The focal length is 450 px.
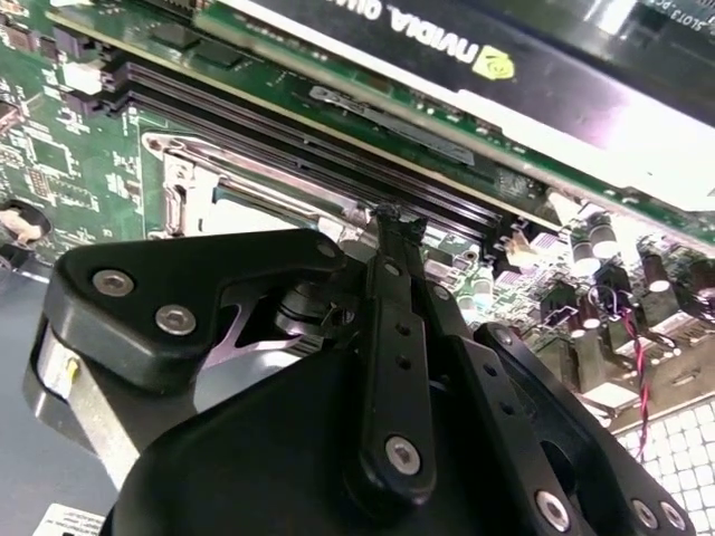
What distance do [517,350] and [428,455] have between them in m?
0.061

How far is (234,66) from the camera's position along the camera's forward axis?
0.112 metres

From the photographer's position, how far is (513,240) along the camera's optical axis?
0.146 meters

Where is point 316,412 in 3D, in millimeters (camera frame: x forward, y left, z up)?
(71, 6, -24)

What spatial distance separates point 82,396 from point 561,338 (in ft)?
0.613

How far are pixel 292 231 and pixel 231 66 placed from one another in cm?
4.4

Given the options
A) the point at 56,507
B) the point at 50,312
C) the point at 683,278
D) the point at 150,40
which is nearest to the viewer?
the point at 50,312

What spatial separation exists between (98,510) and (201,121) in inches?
6.73

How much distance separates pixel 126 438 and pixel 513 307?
162mm

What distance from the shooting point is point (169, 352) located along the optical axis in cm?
6.7

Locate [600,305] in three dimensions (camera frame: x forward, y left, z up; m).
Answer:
(0.174, -0.097, -0.016)

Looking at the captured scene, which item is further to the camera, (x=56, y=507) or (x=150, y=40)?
(x=56, y=507)

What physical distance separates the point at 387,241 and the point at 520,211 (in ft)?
0.139

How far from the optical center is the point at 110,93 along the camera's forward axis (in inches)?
5.40

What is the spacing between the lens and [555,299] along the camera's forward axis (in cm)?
17.4

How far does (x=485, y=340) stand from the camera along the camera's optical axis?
0.383ft

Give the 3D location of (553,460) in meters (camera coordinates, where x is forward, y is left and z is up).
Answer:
(0.095, -0.043, -0.042)

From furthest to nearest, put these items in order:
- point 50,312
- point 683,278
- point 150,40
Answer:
point 683,278 → point 150,40 → point 50,312

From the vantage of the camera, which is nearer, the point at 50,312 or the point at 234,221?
the point at 50,312

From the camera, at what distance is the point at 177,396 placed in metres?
0.072

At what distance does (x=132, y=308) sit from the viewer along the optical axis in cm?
7.0

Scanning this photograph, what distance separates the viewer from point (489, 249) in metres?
0.152

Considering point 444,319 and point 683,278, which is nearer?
point 444,319
